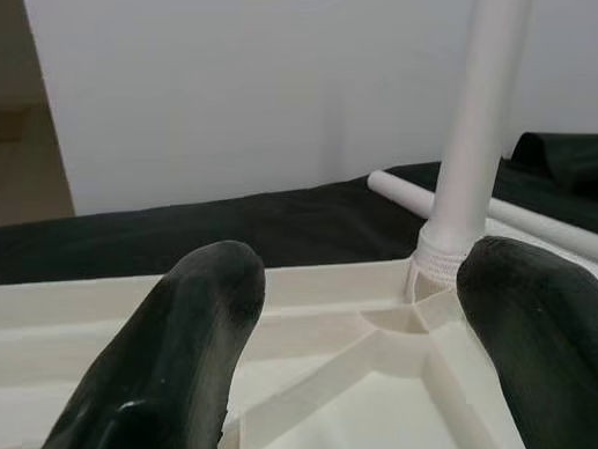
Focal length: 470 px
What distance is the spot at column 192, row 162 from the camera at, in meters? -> Approximately 0.458 meters.
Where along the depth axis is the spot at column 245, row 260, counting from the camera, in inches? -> Approximately 3.7 inches.
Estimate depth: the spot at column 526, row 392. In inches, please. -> Approximately 2.9 inches.
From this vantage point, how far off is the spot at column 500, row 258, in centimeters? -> Approximately 8.5 centimeters.
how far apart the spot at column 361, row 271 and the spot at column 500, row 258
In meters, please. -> Approximately 0.219 meters.
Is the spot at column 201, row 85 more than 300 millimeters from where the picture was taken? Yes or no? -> Yes.
